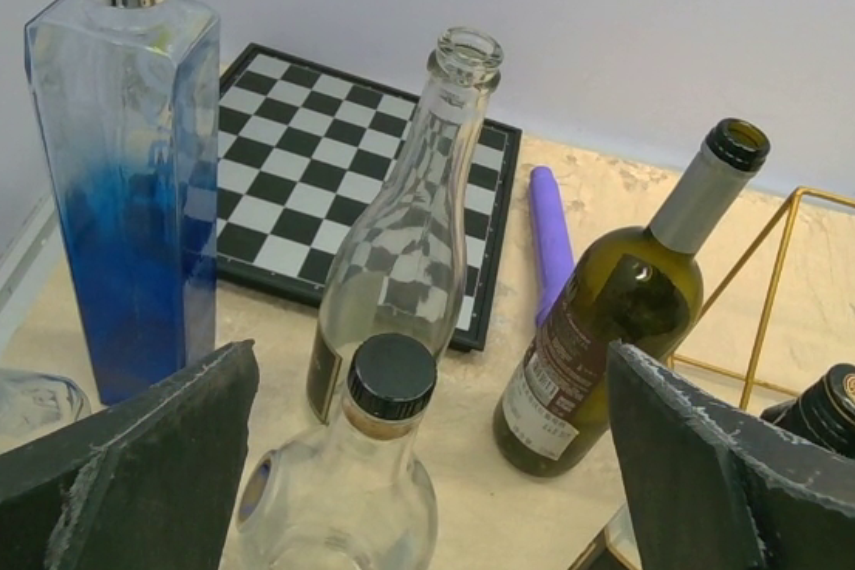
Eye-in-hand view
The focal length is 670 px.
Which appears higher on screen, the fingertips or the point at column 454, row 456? The fingertips.
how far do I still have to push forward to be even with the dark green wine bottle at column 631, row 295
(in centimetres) 14
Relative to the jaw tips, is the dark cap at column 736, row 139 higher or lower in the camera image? Higher.
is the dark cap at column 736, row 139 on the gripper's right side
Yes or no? Yes.
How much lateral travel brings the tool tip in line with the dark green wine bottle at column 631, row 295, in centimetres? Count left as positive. -10
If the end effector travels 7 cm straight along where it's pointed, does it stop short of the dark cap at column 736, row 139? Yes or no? Yes.
